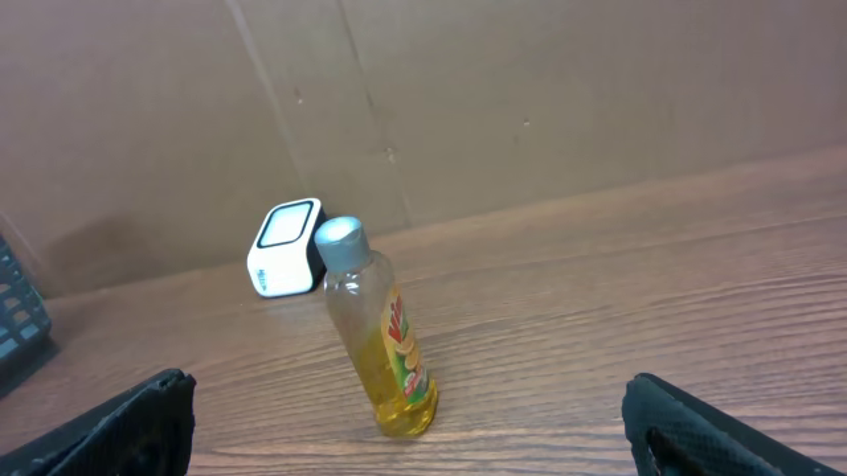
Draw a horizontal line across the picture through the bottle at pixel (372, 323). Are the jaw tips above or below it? In the picture, the jaw tips are below the bottle at pixel (372, 323).
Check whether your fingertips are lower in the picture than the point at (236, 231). Yes.
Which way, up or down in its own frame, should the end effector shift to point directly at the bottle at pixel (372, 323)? Move the gripper down.
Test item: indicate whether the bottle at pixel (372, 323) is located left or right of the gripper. Left.
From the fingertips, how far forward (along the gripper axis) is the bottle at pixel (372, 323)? Around 15.7 centimeters to go.
